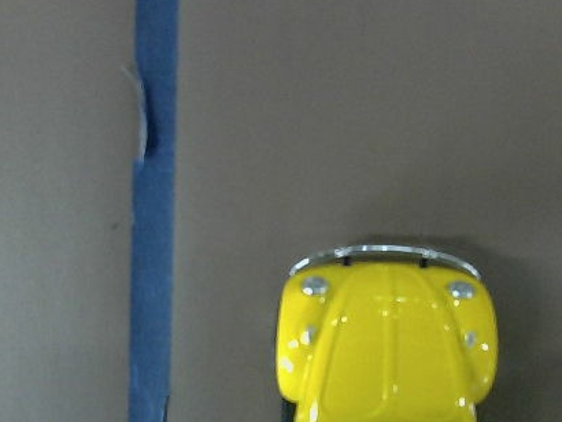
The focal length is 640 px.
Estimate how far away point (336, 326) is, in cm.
13.3
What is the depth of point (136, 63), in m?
0.150
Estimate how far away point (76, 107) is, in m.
0.151
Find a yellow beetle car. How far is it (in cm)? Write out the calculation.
Location: (388, 326)
Edges: (292, 419), (474, 419)
Span in pixels = 474 - 292 = 182 px
Physical span: about 3.7 cm
Distance from the camera = focal length * physical span / span in pixels = 640 * 3.7 / 182 = 13.0 cm
